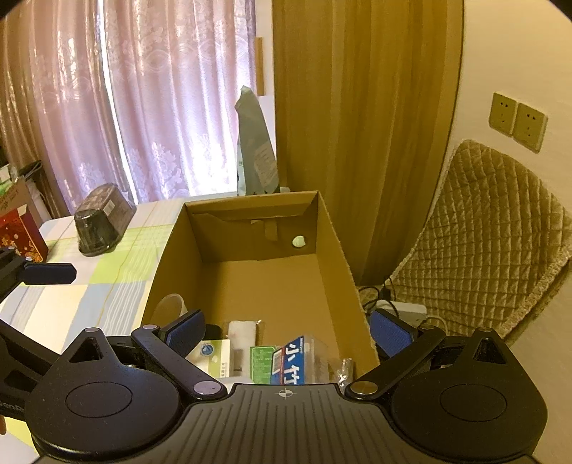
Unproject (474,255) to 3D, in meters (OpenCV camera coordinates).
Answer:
(0.446, 0.020, 0.516)

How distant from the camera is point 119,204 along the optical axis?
1.826 ft

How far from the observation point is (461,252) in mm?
561

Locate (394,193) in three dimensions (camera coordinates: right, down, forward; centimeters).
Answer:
(32.7, -15.9, 74.2)

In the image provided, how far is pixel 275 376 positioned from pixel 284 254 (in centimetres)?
25.8

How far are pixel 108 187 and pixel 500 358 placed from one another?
728 millimetres

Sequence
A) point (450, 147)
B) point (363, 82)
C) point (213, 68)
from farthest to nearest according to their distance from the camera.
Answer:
point (213, 68), point (450, 147), point (363, 82)

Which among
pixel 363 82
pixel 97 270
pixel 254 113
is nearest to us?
pixel 254 113

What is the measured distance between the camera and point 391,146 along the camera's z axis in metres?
0.638

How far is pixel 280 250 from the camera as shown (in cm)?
46.3

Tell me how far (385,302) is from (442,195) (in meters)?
0.333

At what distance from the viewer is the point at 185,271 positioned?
37.2 cm

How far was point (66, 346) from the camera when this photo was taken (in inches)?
12.61

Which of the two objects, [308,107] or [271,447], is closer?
[271,447]

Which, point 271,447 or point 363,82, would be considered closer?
point 271,447

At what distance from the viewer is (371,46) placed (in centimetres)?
46.0

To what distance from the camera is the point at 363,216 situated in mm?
781

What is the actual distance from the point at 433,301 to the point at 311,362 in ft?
1.957

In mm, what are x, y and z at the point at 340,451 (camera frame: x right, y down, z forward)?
(10, 38, 38)

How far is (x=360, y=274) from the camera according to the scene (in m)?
0.957

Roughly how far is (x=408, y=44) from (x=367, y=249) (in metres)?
0.654

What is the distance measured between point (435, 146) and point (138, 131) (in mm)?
1442

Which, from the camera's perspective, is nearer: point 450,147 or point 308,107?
point 308,107
